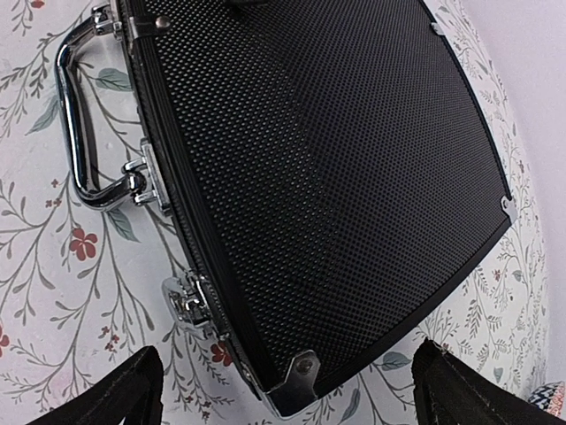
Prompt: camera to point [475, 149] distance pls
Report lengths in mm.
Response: Maybe 157 millimetres.

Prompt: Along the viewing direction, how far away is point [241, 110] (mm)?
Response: Its depth is about 97 millimetres.

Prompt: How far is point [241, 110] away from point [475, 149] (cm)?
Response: 14.4 centimetres

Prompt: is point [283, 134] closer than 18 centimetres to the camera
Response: Yes.

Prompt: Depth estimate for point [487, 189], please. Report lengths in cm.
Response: Depth: 15.6 centimetres.

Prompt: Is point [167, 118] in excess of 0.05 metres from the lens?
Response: Yes.

